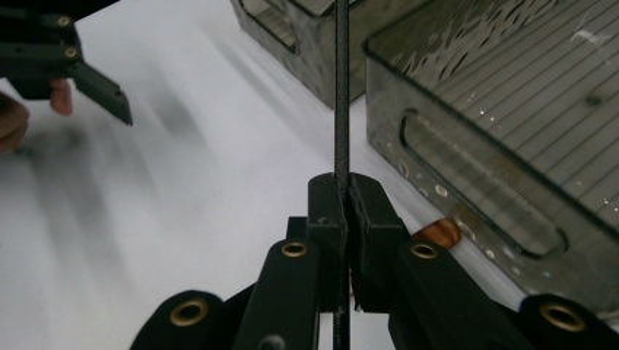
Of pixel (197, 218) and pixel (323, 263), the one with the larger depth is pixel (197, 218).
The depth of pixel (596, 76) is 21.2cm.
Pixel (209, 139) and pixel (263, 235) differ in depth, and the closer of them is pixel (263, 235).
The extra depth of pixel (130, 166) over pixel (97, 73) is 5.1cm.
